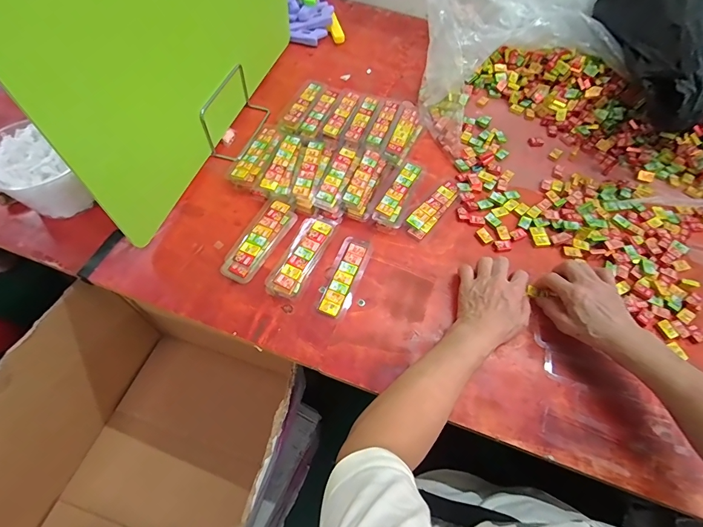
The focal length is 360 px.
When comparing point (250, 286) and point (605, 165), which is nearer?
point (250, 286)

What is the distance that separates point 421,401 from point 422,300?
0.518 feet

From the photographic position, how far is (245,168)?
0.578 m

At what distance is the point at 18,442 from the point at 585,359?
856 millimetres

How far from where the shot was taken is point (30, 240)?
1.737 feet

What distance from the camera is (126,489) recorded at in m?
0.670

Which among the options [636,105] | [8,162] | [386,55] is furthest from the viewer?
[386,55]

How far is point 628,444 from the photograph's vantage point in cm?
42.7

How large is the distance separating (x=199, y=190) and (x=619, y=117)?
2.609 ft

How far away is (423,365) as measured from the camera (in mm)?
423

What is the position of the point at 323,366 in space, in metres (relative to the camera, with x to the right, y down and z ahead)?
(-0.036, 0.132, 0.460)

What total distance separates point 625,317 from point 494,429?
8.36 inches

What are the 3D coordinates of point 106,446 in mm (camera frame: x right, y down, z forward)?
(-479, 358, 702)

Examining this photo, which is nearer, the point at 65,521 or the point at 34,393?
the point at 34,393

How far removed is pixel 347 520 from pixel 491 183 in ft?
1.787

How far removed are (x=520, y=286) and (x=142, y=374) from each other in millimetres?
761

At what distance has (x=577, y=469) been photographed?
0.419 meters

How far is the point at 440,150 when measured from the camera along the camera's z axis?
0.670 metres

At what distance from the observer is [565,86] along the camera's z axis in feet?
2.402

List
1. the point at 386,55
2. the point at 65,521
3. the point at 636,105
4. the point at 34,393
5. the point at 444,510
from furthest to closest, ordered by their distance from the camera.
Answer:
the point at 386,55 > the point at 636,105 > the point at 65,521 > the point at 34,393 > the point at 444,510

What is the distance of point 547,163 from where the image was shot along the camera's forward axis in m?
0.670

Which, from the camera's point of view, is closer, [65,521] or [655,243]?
[655,243]

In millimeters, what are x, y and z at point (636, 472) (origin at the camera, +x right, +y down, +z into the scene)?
(328, 241, 414)
